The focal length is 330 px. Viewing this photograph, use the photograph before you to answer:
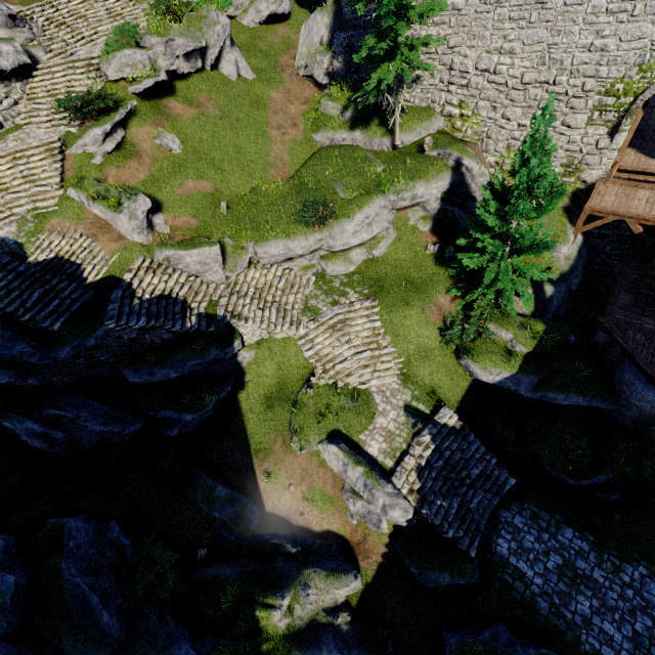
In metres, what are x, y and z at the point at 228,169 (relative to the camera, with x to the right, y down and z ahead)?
(-5.30, -8.49, 17.58)

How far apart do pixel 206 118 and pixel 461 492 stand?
73.1 feet

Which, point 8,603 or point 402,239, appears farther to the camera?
point 402,239

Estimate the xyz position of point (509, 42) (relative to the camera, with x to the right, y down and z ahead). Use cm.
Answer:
(818, -1284, 1475)

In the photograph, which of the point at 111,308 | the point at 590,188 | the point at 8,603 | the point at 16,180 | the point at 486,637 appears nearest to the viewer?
the point at 8,603

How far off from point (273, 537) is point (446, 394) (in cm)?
947

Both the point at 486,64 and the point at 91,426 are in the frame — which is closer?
the point at 91,426

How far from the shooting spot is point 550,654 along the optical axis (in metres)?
10.4

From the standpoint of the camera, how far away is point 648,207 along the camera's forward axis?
14250 mm

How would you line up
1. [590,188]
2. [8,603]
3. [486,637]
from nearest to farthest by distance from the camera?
[8,603], [486,637], [590,188]

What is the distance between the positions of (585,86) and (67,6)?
28.2 meters

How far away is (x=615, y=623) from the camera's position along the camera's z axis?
1105 centimetres

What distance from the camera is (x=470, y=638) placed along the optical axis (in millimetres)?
10836

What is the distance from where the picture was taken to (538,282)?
15773 millimetres

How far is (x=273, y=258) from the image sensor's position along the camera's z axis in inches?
638

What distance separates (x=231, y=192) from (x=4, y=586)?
17.2 m

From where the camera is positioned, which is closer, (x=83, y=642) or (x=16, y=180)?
(x=83, y=642)

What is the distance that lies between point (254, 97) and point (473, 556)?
2552 cm

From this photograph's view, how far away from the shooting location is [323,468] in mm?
13766

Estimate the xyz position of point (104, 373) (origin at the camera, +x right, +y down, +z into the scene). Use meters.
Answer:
(-9.67, 1.98, 14.23)

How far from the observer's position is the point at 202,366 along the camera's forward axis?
47.1 ft

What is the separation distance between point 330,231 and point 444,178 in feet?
19.7

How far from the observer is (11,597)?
8828 millimetres
